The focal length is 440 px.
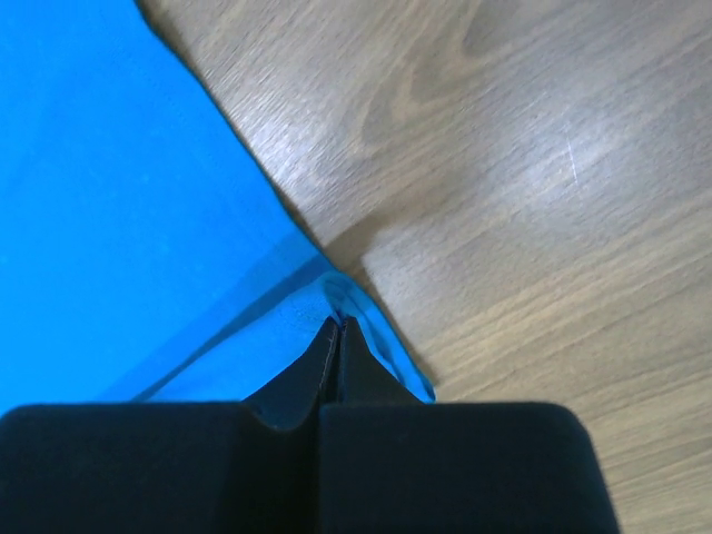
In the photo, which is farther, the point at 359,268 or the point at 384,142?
the point at 359,268

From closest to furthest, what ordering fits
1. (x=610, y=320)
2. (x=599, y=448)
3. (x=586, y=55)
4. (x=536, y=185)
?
(x=586, y=55)
(x=536, y=185)
(x=610, y=320)
(x=599, y=448)

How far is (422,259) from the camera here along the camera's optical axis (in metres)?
0.180

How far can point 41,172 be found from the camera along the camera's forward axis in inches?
7.30

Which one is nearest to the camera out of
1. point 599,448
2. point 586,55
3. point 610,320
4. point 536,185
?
point 586,55

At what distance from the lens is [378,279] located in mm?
188

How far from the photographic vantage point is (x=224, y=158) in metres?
0.171

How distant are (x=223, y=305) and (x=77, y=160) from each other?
8.6 cm

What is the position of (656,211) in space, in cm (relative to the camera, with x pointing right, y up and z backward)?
(10.9, 2.1, -15.7)

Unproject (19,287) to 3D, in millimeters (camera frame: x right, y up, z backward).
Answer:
(-172, -9, -219)

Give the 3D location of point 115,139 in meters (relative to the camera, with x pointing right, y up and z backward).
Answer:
(-0.098, 0.052, -0.173)

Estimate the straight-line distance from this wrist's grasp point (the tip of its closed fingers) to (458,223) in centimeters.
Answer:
6.2

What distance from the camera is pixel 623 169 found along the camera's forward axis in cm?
15.2

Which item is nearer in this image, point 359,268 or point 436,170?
point 436,170

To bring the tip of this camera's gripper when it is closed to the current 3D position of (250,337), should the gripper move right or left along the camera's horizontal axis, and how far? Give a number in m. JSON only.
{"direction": "left", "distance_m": 0.047}

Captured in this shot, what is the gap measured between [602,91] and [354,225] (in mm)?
98

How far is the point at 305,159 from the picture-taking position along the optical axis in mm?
167

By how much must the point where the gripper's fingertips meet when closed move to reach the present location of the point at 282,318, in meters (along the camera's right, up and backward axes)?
(-0.030, -0.003, -0.056)

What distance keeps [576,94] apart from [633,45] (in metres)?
0.020

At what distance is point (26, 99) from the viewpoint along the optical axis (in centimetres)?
17.1

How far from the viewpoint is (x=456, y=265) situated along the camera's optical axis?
0.179m

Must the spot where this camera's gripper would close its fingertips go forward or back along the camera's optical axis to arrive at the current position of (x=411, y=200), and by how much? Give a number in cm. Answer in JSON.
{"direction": "forward", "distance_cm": 2.0}

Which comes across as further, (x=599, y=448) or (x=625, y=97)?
(x=599, y=448)

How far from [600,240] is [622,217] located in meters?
0.011

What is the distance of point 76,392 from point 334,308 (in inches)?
6.90

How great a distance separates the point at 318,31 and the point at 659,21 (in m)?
0.105

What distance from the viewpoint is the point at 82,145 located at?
177mm
